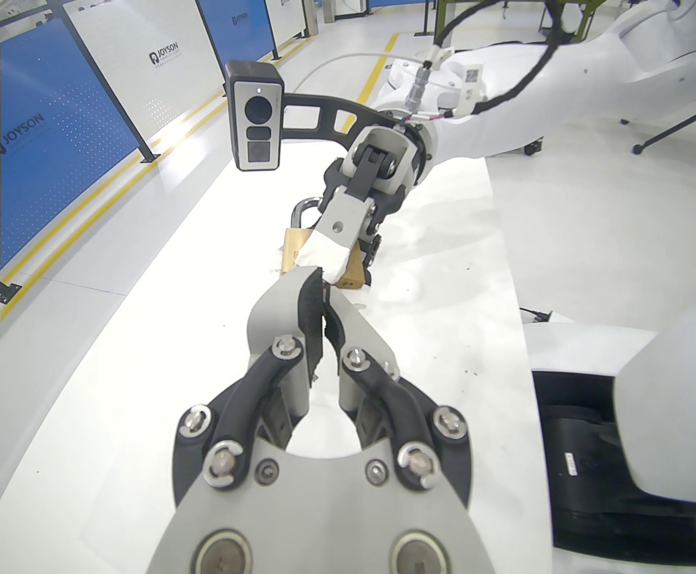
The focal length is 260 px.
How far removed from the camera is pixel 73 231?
67.35 inches

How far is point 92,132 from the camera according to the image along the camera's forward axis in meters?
1.72

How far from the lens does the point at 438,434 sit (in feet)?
0.23

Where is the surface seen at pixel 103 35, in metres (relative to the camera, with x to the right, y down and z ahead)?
(-1.616, -1.827, 1.606)

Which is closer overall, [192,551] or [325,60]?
[192,551]

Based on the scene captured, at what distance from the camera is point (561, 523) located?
428mm

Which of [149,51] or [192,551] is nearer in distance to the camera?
[192,551]

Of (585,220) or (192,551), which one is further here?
(585,220)

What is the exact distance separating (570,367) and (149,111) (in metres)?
3.09

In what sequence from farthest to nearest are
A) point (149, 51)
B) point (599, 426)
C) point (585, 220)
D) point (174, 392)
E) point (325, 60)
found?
point (325, 60) > point (149, 51) > point (585, 220) > point (599, 426) > point (174, 392)

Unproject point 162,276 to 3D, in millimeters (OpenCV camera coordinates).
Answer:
(-288, -24, 443)

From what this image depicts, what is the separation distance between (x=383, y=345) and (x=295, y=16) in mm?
5626

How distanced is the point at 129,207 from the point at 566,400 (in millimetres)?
2435

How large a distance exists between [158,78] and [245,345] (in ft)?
9.62

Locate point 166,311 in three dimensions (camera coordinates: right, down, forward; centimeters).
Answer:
(-25.1, 3.4, 39.7)

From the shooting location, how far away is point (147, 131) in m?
2.13

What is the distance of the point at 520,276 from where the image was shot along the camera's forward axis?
1.07 m

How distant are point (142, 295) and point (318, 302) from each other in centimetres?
43.3

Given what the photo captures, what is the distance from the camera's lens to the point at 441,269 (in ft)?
1.23

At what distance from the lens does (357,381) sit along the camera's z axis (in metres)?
0.08

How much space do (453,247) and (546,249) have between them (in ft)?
3.58

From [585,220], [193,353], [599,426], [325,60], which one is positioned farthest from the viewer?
[325,60]

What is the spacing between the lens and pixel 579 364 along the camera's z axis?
1.626 feet
